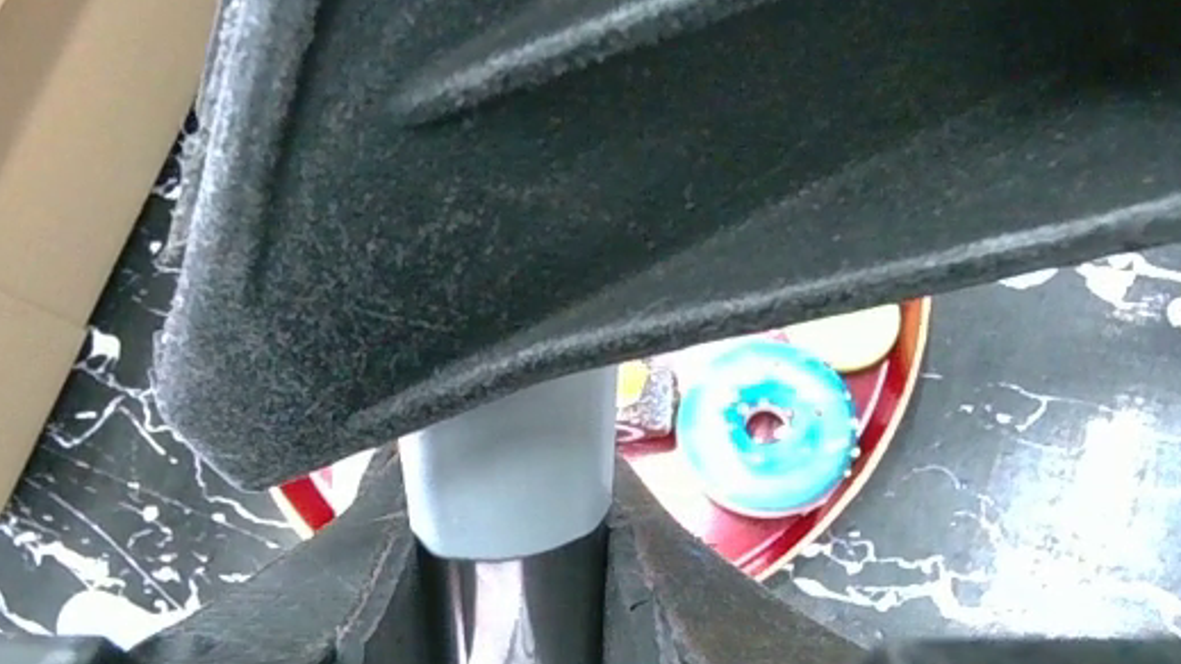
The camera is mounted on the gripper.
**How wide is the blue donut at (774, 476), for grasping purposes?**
0.065 metres.

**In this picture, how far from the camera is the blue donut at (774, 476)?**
0.368 metres.

